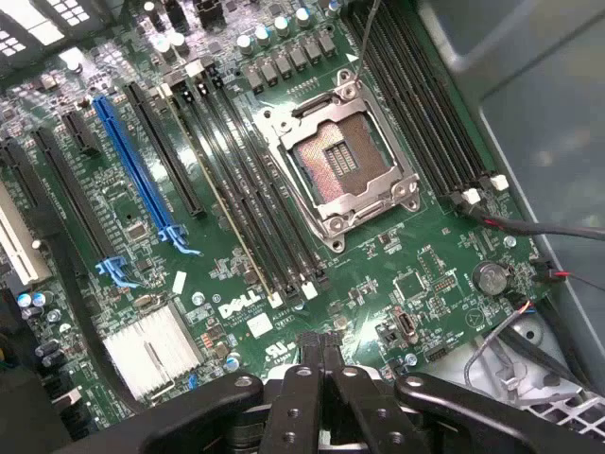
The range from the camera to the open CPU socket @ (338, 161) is nine inches.
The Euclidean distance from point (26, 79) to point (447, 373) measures thirteen inches.
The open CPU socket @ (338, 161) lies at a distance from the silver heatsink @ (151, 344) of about six inches.
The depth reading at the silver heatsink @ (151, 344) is nine inches.
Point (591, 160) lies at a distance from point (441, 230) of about three inches.
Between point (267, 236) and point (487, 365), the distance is seven inches.
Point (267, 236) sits nine inches from the camera.
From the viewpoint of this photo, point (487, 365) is ten inches away.
